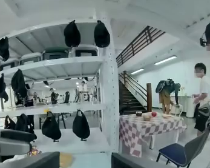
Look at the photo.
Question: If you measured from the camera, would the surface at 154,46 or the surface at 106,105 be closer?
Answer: surface at 106,105

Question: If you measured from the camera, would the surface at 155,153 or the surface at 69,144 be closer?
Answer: surface at 69,144

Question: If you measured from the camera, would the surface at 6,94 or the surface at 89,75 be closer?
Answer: surface at 6,94

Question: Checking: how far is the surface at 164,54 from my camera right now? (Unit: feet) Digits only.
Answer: 12.2

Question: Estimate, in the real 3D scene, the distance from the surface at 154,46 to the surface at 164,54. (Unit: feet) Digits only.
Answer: 1.9

